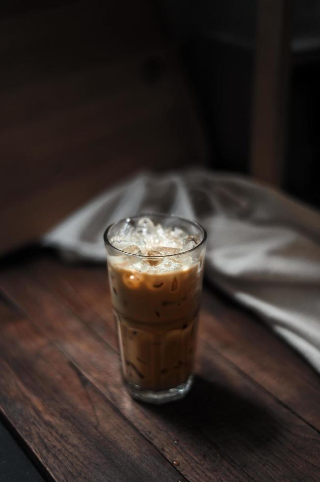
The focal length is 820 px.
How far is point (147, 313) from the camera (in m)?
0.68
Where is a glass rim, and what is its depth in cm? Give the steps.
Position in the image: (158, 215)
Edge pixels: (103, 235), (205, 233)
Apparent span = √((205 − 103)² + (235 − 233)²) = 102 px
Actual span ≈ 8.6 cm
Depth = focal length × actual span / apparent span = 820 × 8.6 / 102 = 69.1 cm
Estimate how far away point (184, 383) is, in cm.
73.2
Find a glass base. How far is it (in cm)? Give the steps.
Position in the image: (160, 393)
Edge pixels: (130, 394), (189, 389)
Apparent span = √((189 − 130)² + (394 − 389)²) = 59 px
Actual span ≈ 5.3 cm
Depth = focal length × actual span / apparent span = 820 × 5.3 / 59 = 73.7 cm
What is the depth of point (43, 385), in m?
0.74
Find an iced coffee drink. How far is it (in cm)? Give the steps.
Position in the image: (156, 302)
Edge pixels: (154, 215), (159, 402)
Apparent span = √((159 − 154)² + (402 − 215)²) = 187 px
Actual span ≈ 15.8 cm
Depth = focal length × actual span / apparent span = 820 × 15.8 / 187 = 69.3 cm
